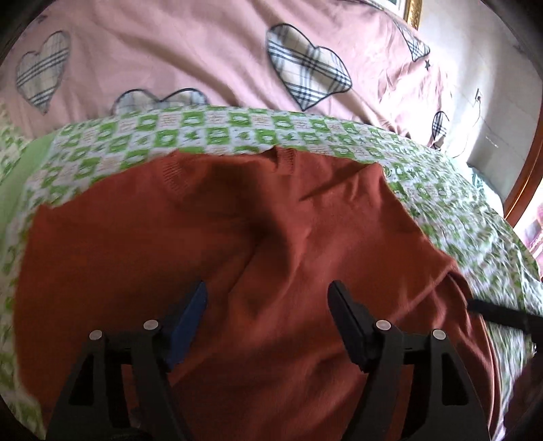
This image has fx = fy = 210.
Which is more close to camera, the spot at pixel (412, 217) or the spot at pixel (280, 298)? the spot at pixel (280, 298)
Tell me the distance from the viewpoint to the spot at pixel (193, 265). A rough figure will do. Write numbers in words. fifteen centimetres
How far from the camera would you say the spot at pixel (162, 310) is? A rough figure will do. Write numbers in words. thirteen centimetres
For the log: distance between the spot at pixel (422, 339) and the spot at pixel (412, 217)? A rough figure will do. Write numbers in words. twenty-four centimetres
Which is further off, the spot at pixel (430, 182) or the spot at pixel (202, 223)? the spot at pixel (430, 182)
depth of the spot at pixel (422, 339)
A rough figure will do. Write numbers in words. six centimetres
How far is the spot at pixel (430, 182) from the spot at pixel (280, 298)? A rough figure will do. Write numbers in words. thirty-nine centimetres
